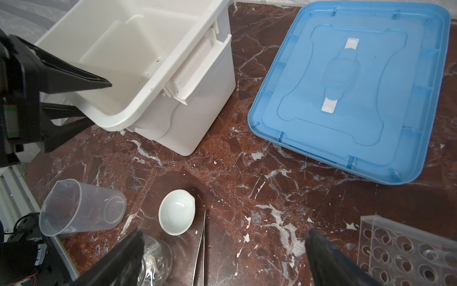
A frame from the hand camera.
Question: For a robot that picked up the little white dish at (176, 210), which way would it carry it to reach the blue lid, left or right in the frame?
Answer: right

Question: The blue lid remains still. In the picture, must the little white dish at (176, 210) travel down or up to get to it?
Answer: up

